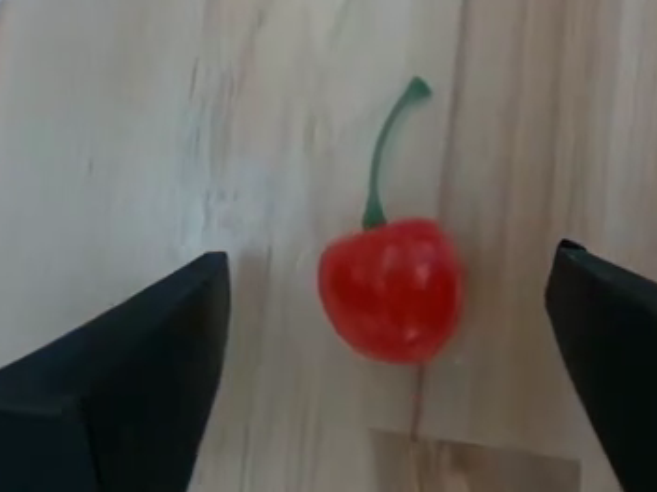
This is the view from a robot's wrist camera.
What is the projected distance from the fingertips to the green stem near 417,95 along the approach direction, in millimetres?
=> 26 millimetres
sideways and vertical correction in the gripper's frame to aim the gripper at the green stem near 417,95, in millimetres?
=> right: 8 millimetres, then up: 27 millimetres
